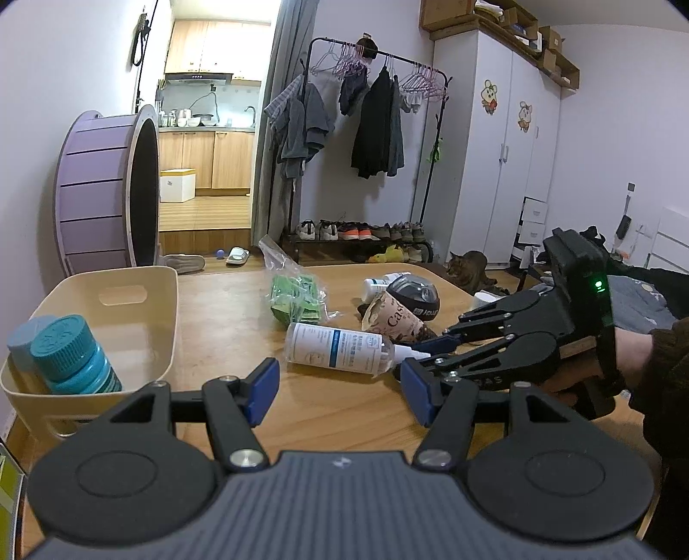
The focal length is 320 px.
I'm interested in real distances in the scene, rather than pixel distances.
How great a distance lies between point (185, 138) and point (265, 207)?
1862mm

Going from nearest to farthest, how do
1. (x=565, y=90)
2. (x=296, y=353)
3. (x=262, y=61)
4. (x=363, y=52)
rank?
(x=296, y=353), (x=363, y=52), (x=565, y=90), (x=262, y=61)

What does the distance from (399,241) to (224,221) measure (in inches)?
51.06

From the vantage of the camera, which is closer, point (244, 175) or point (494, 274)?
point (494, 274)

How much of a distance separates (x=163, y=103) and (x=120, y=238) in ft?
10.359

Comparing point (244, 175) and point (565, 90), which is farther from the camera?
point (244, 175)

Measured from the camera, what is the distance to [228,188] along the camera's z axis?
3.302 metres

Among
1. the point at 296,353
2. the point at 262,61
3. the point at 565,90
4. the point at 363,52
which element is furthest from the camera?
the point at 262,61

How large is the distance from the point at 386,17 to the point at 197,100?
8.057 ft

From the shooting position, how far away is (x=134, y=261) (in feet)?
3.074

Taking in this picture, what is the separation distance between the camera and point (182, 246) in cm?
198.8

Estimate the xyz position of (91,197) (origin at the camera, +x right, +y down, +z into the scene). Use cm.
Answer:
(-78.4, -29.0, 75.4)

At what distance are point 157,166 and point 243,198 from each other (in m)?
1.846

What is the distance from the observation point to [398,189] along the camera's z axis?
7.867ft

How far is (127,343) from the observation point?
0.922ft

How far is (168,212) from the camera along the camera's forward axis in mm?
2390

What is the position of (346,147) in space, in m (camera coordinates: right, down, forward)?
(0.040, -0.996, 2.112)

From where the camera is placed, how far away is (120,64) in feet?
4.047

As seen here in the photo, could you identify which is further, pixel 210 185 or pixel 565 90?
pixel 210 185

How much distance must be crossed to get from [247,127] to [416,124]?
1.928 meters

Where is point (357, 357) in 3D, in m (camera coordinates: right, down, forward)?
(0.015, 0.063, 0.293)

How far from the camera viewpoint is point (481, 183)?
2.077 metres

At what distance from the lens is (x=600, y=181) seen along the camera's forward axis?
195.0 centimetres
